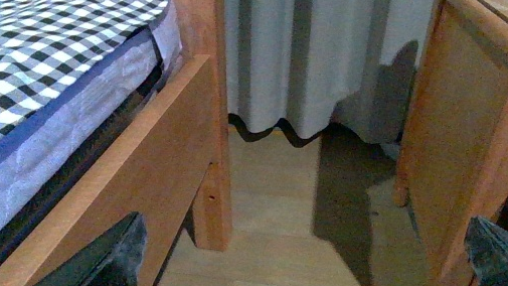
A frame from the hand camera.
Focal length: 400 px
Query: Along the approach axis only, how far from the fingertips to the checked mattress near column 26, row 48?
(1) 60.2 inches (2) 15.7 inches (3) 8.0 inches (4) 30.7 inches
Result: 3
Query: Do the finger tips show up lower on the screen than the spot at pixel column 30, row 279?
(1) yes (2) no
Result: 2
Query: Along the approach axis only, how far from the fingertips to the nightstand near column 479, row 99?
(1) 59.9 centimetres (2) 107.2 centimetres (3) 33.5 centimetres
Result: 3
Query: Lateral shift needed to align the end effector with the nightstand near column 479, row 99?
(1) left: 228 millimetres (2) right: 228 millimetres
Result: 2
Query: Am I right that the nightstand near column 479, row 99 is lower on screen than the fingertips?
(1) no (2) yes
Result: 1
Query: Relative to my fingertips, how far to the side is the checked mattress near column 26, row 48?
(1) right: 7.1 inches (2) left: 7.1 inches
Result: 2
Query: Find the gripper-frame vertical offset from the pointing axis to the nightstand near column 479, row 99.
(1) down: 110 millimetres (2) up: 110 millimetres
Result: 1
